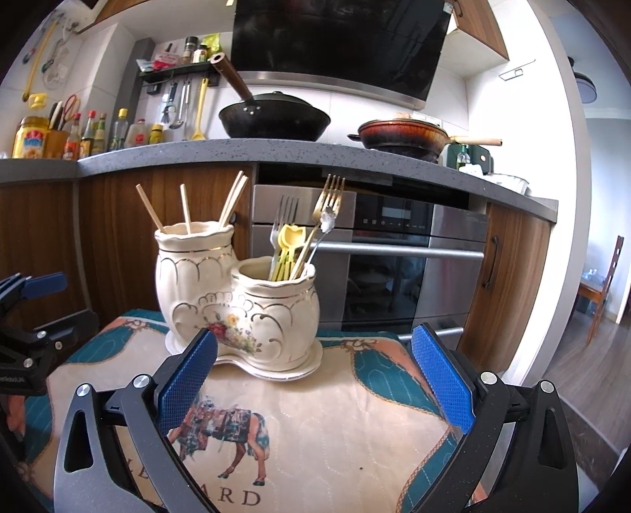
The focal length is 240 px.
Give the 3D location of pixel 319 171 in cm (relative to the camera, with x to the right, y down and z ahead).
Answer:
(0.9, -21.3, 55.2)

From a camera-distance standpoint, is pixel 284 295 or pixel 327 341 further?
pixel 327 341

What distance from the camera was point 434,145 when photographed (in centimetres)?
65.1

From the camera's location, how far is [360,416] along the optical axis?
19.0cm

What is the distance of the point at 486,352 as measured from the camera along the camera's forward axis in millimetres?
674

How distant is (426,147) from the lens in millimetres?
651

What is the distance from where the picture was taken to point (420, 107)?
2.992 feet

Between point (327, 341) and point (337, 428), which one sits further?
point (327, 341)

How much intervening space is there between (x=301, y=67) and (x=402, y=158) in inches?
28.92

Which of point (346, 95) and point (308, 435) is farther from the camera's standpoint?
point (346, 95)

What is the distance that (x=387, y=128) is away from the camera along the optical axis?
25.18 inches

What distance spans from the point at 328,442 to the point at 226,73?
615mm

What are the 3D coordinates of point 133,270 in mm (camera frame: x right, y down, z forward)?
(-411, 22, 433)

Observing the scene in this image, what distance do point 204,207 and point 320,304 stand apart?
0.32m

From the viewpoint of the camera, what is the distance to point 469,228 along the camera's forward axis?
52.6 cm

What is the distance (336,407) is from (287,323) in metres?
0.10

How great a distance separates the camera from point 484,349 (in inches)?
26.15
